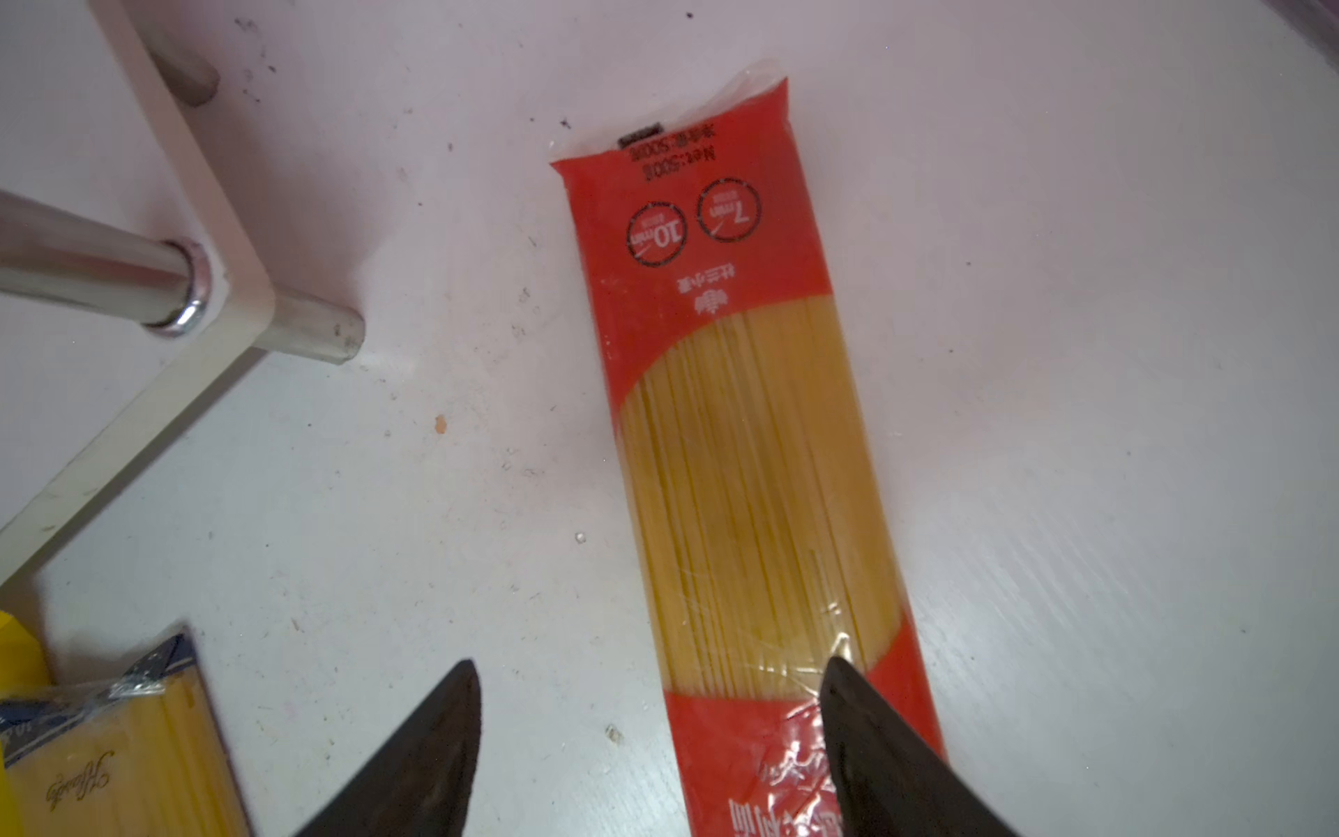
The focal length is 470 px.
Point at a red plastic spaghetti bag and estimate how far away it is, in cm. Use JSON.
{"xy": [769, 568], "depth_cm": 14.5}
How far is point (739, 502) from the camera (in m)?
0.148
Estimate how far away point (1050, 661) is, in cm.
15.2
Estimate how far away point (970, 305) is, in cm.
16.3
